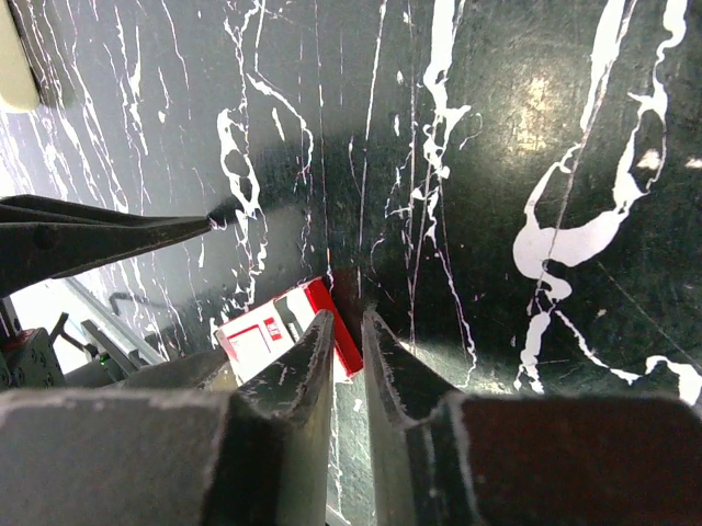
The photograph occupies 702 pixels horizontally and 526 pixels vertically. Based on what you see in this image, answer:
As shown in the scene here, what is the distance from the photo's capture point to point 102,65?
0.768ft

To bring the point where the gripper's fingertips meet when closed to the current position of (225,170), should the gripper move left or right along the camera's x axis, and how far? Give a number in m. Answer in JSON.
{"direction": "left", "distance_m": 0.054}

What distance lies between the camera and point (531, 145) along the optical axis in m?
0.094

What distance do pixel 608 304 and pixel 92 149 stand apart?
1.051 ft

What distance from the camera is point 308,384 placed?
0.278 feet

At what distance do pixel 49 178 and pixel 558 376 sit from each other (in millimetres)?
465

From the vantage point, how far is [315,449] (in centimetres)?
7.5

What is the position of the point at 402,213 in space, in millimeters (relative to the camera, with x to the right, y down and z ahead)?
(14, -16, 126)

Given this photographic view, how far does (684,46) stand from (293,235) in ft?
0.416

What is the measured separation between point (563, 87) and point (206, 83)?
13.8 cm

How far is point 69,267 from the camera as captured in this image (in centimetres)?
14.7

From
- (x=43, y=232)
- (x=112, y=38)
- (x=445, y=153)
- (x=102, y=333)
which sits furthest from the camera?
(x=102, y=333)

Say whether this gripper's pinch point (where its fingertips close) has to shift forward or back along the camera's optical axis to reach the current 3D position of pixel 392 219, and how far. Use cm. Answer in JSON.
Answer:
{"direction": "back", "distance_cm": 1.9}

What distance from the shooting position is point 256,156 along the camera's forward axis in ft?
0.543

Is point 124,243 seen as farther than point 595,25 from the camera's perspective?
Yes

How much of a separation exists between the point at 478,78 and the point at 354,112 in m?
0.040

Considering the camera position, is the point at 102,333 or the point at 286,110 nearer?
the point at 286,110

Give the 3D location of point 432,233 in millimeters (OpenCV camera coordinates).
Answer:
(22, -9, 121)

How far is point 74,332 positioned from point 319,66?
1.832 ft

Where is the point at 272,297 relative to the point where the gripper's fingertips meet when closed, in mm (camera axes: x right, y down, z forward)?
(-36, -6, 46)

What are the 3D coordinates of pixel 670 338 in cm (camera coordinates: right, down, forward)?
(6.6, 1.5, 8.9)

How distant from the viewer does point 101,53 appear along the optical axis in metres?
0.229

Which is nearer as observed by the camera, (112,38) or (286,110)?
(286,110)

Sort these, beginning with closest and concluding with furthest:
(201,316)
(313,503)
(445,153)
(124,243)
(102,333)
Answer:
(313,503) → (445,153) → (124,243) → (201,316) → (102,333)

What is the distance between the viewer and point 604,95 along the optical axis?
0.082 metres

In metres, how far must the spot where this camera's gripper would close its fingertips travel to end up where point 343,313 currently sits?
0.013

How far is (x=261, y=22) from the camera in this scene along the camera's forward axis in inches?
5.44
